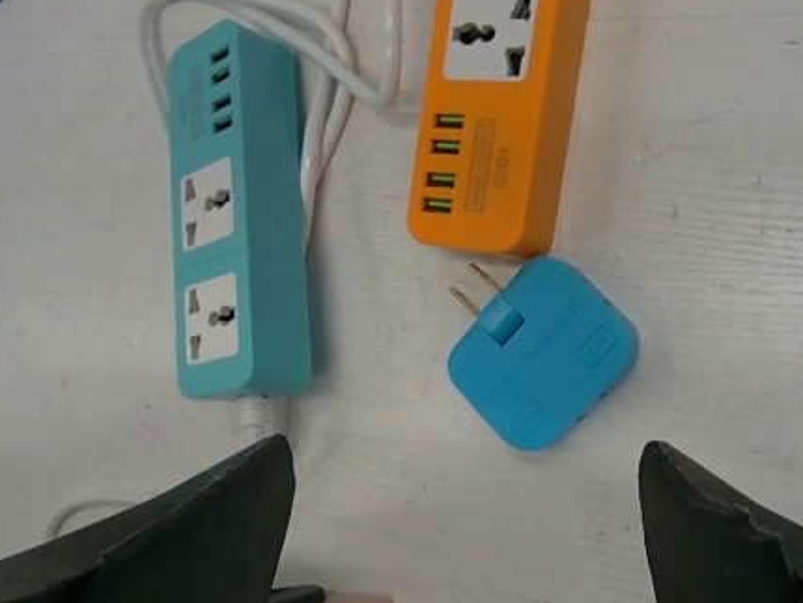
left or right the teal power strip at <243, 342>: left
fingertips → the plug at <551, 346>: 129 mm
